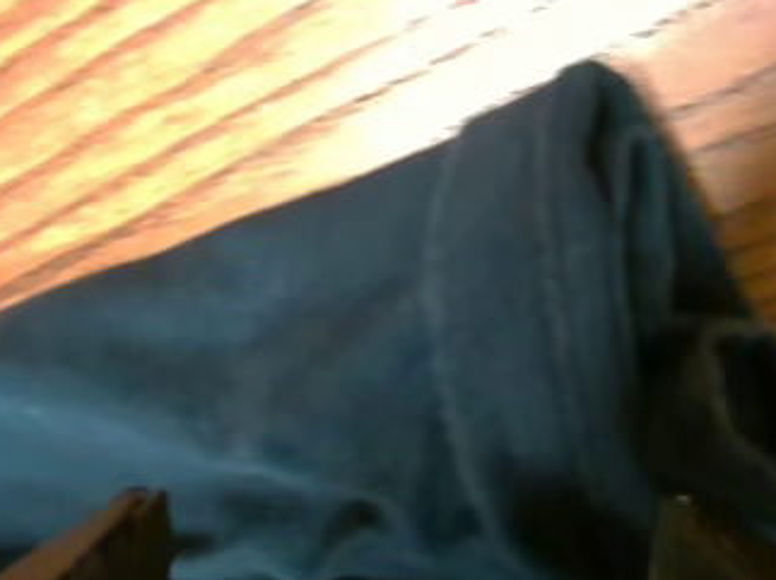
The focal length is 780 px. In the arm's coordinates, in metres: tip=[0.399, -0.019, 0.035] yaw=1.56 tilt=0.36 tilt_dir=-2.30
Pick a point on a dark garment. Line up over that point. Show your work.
Dark garment: at (420, 379)
Spot straight below the gripper: (463, 431)
Offset right in the picture: about -0.009 m
Offset up in the picture: about 0.005 m
Picture right, in the arm's axes = (cos(yaw), sin(yaw)) = (cos(1.56), sin(1.56)) = (0.011, 1.000)
Picture up, in the arm's axes = (-sin(yaw), cos(yaw)) = (-1.000, 0.011)
Move = offset right * picture right + offset up * picture up = -0.009 * (0.011, 1.000) + 0.005 * (-1.000, 0.011) = (-0.005, -0.009) m
Goal = tip + move = (0.399, -0.019) + (-0.005, -0.009) = (0.394, -0.028) m
Length of the move = sqrt((-0.005)^2 + (-0.009)^2) = 0.010 m
Lined up before moving (within 0.02 m)? 0.010 < 0.02, so yes
